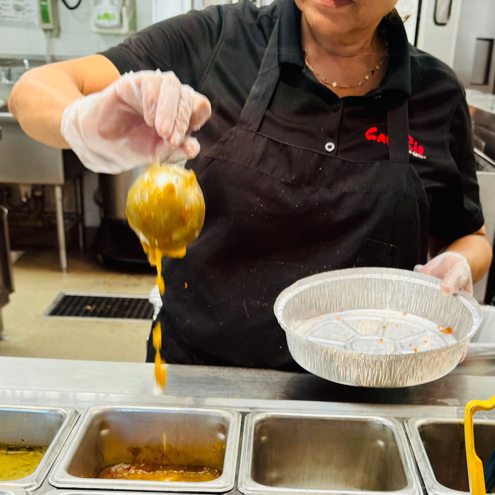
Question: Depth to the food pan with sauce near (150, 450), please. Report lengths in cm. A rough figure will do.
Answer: 84 centimetres

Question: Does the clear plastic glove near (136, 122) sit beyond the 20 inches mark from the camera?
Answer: Yep

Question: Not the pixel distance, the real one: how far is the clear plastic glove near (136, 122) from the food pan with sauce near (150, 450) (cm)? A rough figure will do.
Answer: 34 centimetres

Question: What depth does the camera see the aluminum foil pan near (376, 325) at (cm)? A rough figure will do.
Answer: 94 centimetres

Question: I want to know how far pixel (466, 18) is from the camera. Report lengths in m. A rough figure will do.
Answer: 1.23 metres

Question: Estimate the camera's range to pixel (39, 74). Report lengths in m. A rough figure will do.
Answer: 0.91 metres

